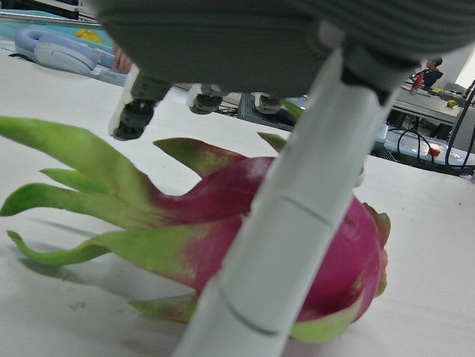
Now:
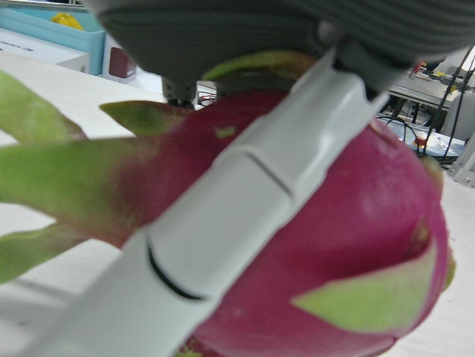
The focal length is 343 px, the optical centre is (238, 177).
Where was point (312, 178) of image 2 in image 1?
moved
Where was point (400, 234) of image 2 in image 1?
moved
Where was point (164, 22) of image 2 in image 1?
on the gripper
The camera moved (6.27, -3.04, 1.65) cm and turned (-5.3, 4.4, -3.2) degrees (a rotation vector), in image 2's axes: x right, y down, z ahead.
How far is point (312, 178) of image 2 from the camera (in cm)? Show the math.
In image 1: it moved, so can't triangulate
Estimated depth ≈ 6.8 cm
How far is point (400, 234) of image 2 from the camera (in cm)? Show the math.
In image 1: it moved, so can't triangulate
Estimated depth ≈ 8.8 cm
